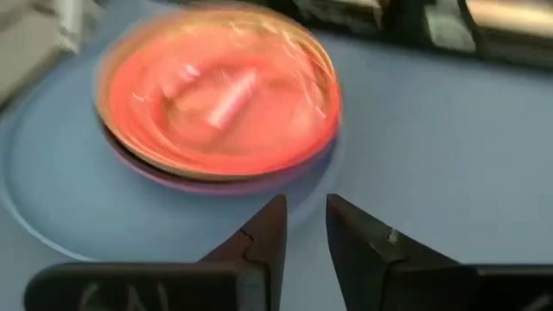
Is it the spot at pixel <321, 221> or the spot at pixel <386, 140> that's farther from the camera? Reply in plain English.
The spot at pixel <386, 140>, by depth.
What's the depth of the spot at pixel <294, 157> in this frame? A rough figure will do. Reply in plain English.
The spot at pixel <294, 157> sits about 17 cm away.
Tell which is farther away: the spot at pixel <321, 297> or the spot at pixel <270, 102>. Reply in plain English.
The spot at pixel <270, 102>, it's more distant.
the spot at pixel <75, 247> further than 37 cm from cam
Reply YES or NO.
NO.
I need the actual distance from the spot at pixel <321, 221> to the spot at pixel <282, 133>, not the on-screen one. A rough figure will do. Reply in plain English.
About 7 cm, straight-line.
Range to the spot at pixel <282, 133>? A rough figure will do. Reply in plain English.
Its depth is about 18 cm.
